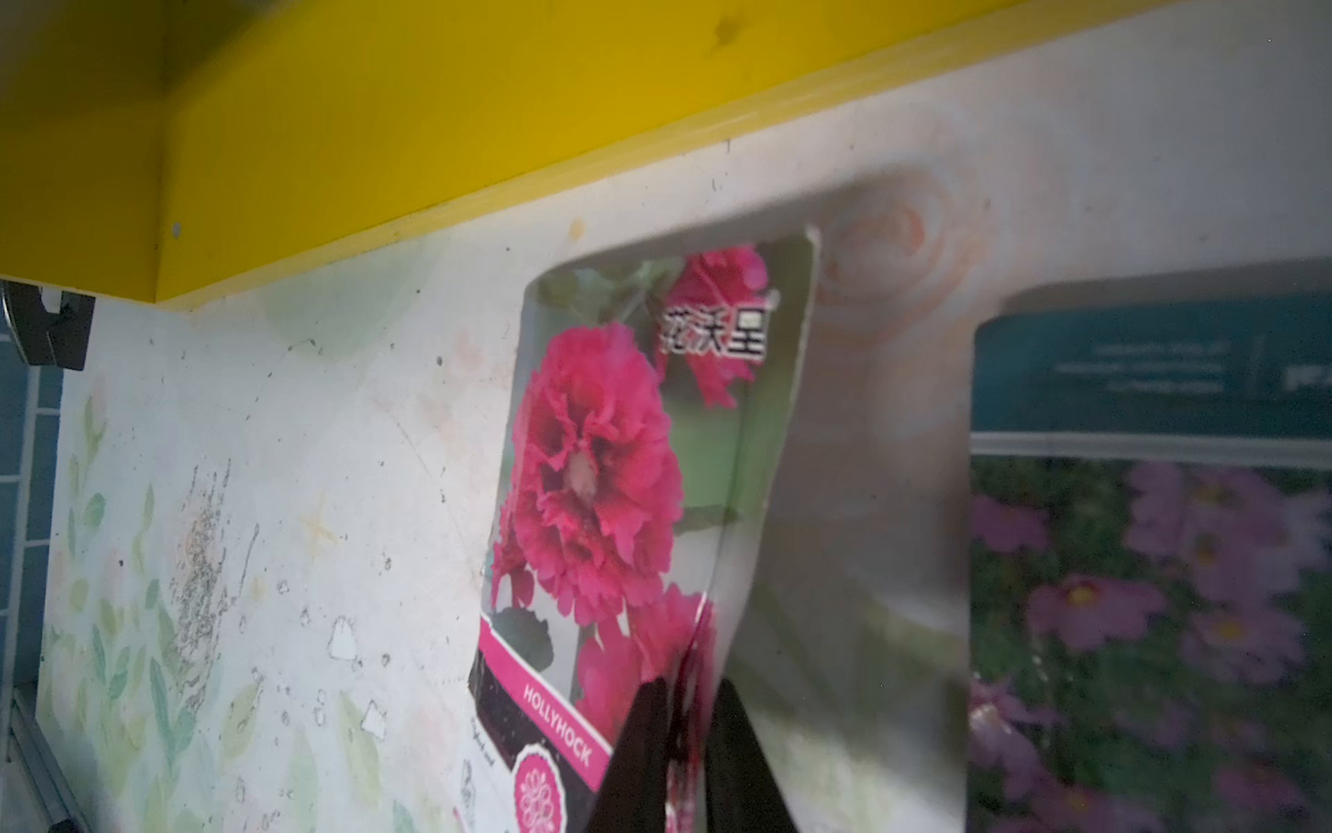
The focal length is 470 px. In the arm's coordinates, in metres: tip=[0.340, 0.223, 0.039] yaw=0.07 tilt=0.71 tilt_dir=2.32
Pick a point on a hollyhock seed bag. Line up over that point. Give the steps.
Hollyhock seed bag: at (659, 345)
Going straight down, the gripper lands at: (676, 698)
Gap right in the image ≈ -0.007 m
Gap up in the image ≈ 0.070 m
Image right, in the arm's axes = (cos(yaw), sin(yaw)) = (cos(0.07), sin(0.07)) = (0.998, 0.070)
Image up, in the arm's axes = (-sin(yaw), cos(yaw)) = (-0.070, 0.998)
Move = gap right · image right + gap up · image up = -0.007 · (0.998, 0.070) + 0.070 · (-0.070, 0.998) = (-0.012, 0.069) m
Target = tip + move = (0.340, 0.223) + (-0.012, 0.069) = (0.328, 0.292) m
Length of the move = √((-0.012)² + 0.069²) = 0.070 m
Lined up already (within 0.02 m)? 0.070 ≥ 0.02, so no
